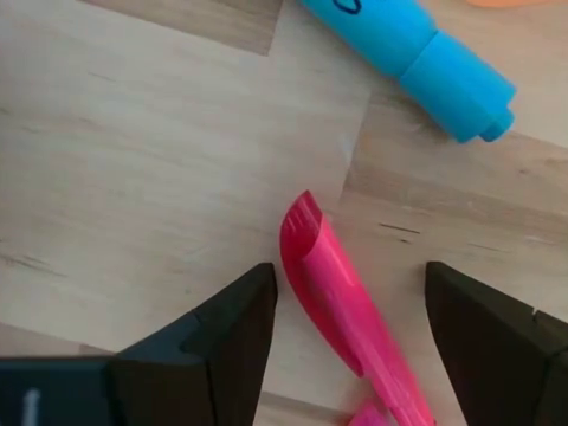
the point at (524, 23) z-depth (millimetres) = 90
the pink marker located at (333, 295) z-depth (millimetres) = 96
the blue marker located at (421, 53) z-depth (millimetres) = 81
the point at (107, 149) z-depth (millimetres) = 105
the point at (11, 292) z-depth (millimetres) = 113
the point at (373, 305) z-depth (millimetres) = 100
